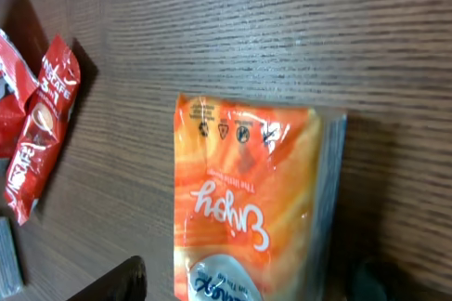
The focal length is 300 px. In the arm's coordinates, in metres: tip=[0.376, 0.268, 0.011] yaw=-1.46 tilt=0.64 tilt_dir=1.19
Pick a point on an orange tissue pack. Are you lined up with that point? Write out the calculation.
Orange tissue pack: pixel (245, 213)
Going straight down, the gripper lands at: (246, 271)
Error right in the picture ~ 0.009 m
Error up in the picture ~ 0.025 m
Picture right, in the arm's axes = (cos(yaw), sin(yaw)) = (cos(-1.46), sin(-1.46)) = (0.111, -0.994)
Picture up, in the arm's axes = (-sin(yaw), cos(yaw)) = (0.994, 0.111)
Move = error right * picture right + error up * picture up = 0.009 * (0.111, -0.994) + 0.025 * (0.994, 0.111) = (0.026, -0.006) m
Target = tip + move = (0.376, 0.268) + (0.026, -0.006) = (0.402, 0.262) m
Distance to move = sqrt(0.026**2 + (-0.006)**2) = 0.027 m
Lined up (within 0.02 m)? 0.027 >= 0.02, so no
